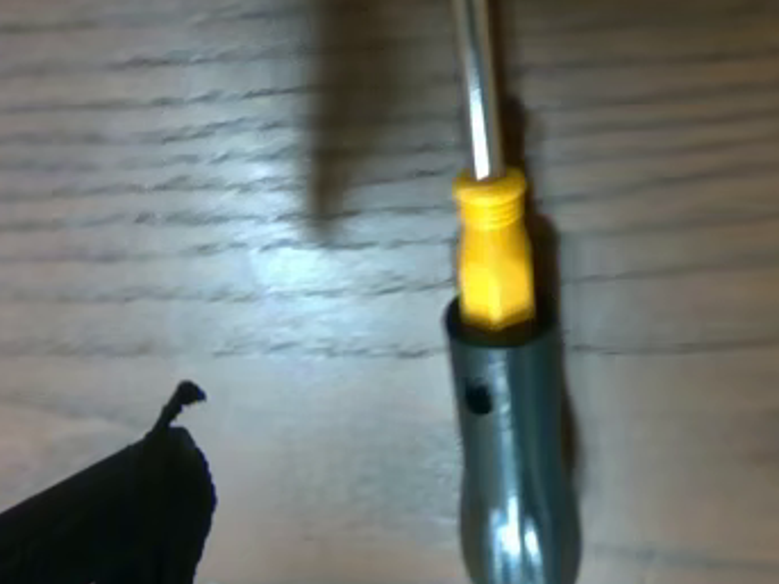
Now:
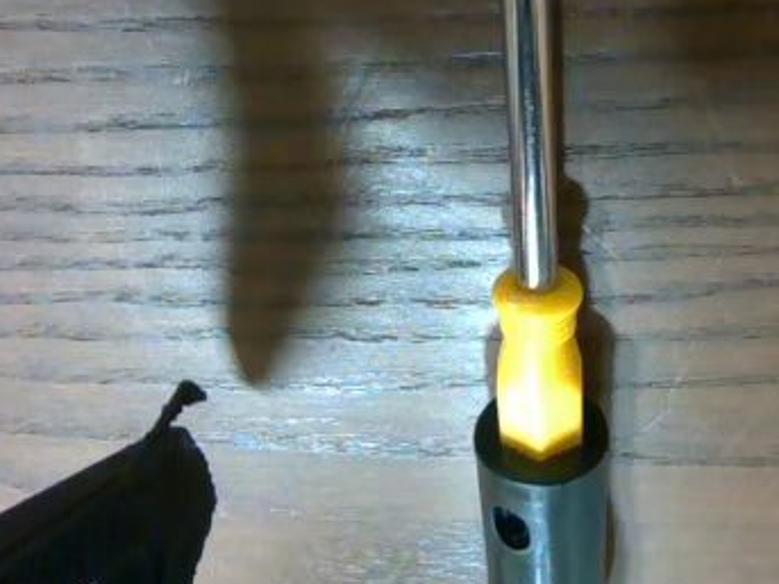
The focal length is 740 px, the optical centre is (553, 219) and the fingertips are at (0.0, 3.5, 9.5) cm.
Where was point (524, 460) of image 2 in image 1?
[485, 331]
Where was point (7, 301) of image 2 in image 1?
[42, 227]
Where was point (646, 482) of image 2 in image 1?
[597, 373]
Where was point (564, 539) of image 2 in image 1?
[523, 402]
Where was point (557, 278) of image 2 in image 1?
[503, 171]
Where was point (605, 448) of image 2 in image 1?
[556, 334]
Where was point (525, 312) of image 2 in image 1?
[477, 196]
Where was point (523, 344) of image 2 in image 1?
[477, 225]
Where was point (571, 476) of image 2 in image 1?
[525, 340]
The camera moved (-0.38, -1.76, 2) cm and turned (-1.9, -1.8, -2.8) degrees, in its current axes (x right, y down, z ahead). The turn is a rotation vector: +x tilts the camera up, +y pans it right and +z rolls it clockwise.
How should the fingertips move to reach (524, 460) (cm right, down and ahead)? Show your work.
Same point in image 1: (485, 331)
Lens distortion: small
Corrected for the turn = (485, 331) rotated by (1.9, 1.8, 2.8) degrees = (504, 303)
Parallax in y = 303 - 460 = -157 px
Pixels from centre = 303 - 219 = 84 px
Depth = (focal length * move down - pixels from centre * move ahead) / parallax = (740 * (-1.76) - 84 * 2) / (-157) = (-1302.4 - 168) / (-157) = -1470.4 / (-157) = 9.4 cm
Right of the camera = (x - centre x) * depth / focal length = (524 - 553) * 9.4 / 740 = -0.4 cm
Down from the camera = (y - centre y) * depth / focal length = (460 - 219) * 9.4 / 740 = 3.1 cm
Offset = (right, down, depth) - fingertips = (-0.4, 3.1, 9.4) - (0.0, 3.5, 9.5) = (-0.4, -0.4, -0.1) cm
Between the fingers? yes
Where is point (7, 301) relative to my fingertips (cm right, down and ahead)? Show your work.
Same point in image 1: (42, 227)
Lens distortion: small
Corrected for the turn = (42, 227) rotated by (1.9, 1.8, 2.8) degrees = (76, 179)
Parallax in y = 179 - 301 = -122 px
Pixels from centre = 179 - 219 = -40 px
Depth = (focal length * move down - pixels from centre * move ahead) / parallax = (740 * (-1.76) - (-40) * 2) / (-122) = (-1302.4 - (-80)) / (-122) = -1222.4 / (-122) = 10.0 cm
Right of the camera = (x - centre x) * depth / focal length = (7 - 553) * 10.0 / 740 = -7.4 cm
Down from the camera = (y - centre y) * depth / focal length = (301 - 219) * 10.0 / 740 = 1.1 cm
Offset = (right, down, depth) - fingertips = (-7.4, 1.1, 10.0) - (0.0, 3.5, 9.5) = (-7.4, -2.4, 0.5) cm
Between the fingers? no
